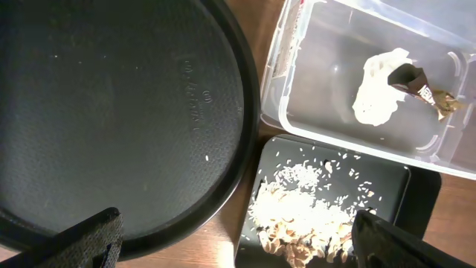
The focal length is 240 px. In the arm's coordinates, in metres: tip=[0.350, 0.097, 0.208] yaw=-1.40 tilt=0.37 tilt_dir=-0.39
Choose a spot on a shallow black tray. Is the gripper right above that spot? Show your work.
Shallow black tray: pixel (416, 185)
Going straight down, the gripper lands at: (202, 140)
Offset right in the image ≈ 0.316 m
Offset up in the image ≈ -0.076 m
Image right, in the arm's axes = (cos(yaw), sin(yaw)) = (cos(-1.40), sin(-1.40)) = (0.170, -0.985)
Image up, in the arm's axes = (-sin(yaw), cos(yaw)) = (0.985, 0.170)
Move = offset right × image right + offset up × image up = 0.316 × (0.170, -0.985) + (-0.076) × (0.985, 0.170) = (-0.021, -0.324) m
Target = tip + move = (0.350, 0.097) + (-0.021, -0.324) = (0.329, -0.227) m
Distance to move = √((-0.021)² + (-0.324)²) = 0.325 m
Lined up (within 0.02 m)? 0.325 ≥ 0.02, so no
